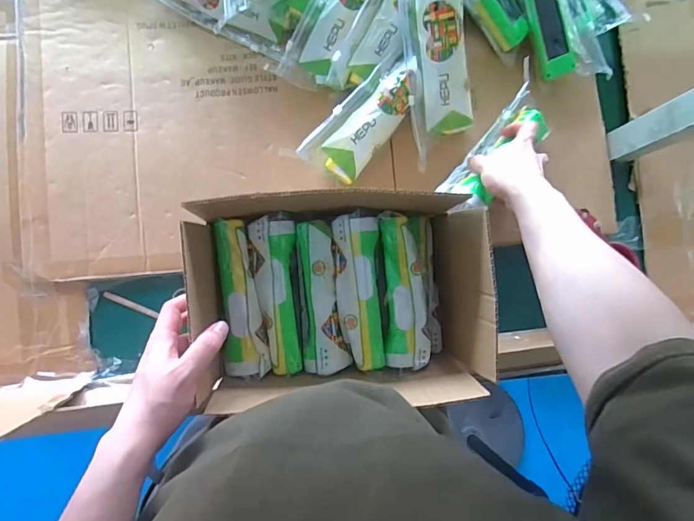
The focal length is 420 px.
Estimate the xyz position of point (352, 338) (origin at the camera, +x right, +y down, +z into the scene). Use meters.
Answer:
(0.006, 0.084, 0.461)

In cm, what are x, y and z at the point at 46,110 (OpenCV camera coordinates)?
(-38.8, -19.3, 54.8)

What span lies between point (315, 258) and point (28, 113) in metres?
0.427

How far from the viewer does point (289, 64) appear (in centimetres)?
55.4

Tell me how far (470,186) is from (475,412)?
3.058 feet

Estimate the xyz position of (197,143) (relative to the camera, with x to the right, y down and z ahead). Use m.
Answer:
(-0.199, -0.155, 0.564)

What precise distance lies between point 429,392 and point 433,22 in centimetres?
41.5

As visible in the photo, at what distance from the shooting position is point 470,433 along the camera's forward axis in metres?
1.248

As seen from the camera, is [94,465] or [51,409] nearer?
[94,465]

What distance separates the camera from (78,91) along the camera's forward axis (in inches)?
21.82

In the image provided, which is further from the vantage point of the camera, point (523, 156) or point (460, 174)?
point (460, 174)

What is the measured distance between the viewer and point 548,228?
0.387 meters

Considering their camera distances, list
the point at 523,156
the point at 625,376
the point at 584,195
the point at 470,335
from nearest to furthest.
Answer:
the point at 625,376 < the point at 470,335 < the point at 523,156 < the point at 584,195

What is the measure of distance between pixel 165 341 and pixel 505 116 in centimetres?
48.3

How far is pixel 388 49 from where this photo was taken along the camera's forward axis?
1.748 feet

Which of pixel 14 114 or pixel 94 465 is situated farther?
pixel 14 114

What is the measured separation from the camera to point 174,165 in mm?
559

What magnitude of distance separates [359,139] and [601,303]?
329 millimetres

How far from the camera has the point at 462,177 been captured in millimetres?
564

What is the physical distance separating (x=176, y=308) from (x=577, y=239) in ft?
1.216

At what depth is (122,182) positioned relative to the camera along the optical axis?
0.551m

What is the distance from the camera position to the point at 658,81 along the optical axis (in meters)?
0.625

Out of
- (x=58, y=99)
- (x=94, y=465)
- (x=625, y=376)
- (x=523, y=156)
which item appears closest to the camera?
(x=625, y=376)
